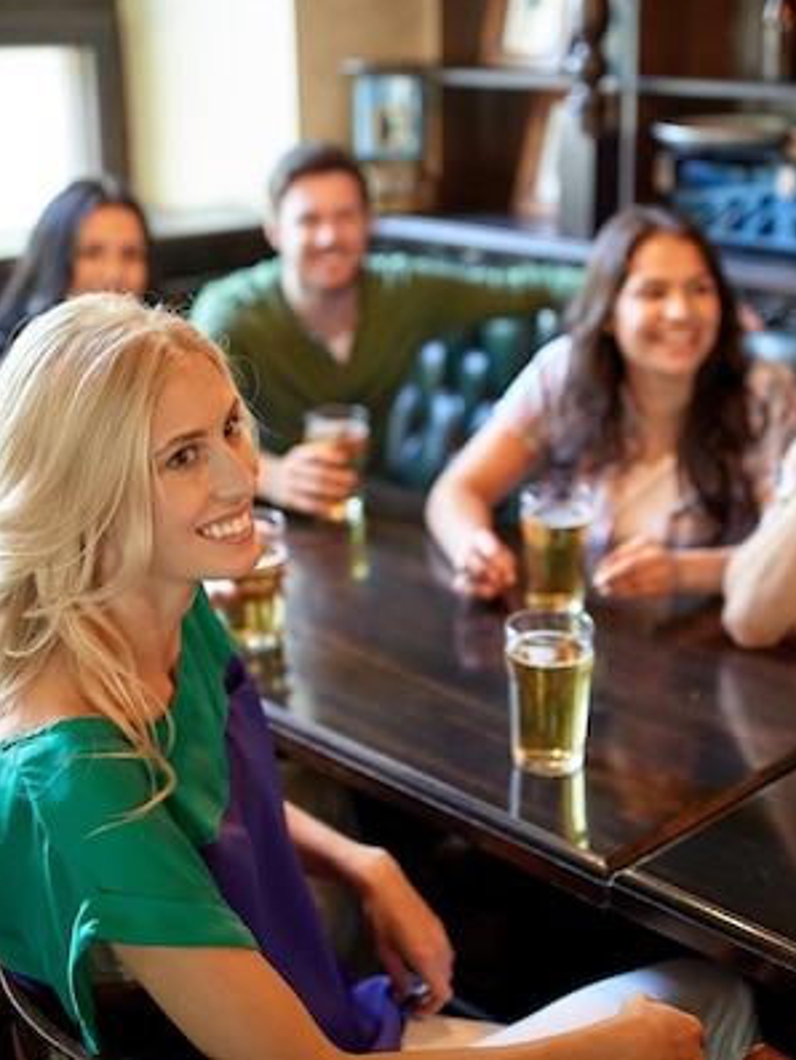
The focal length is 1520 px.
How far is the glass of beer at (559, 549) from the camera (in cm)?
208.2
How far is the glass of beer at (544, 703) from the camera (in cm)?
162.7
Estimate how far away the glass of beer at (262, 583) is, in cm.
199.1
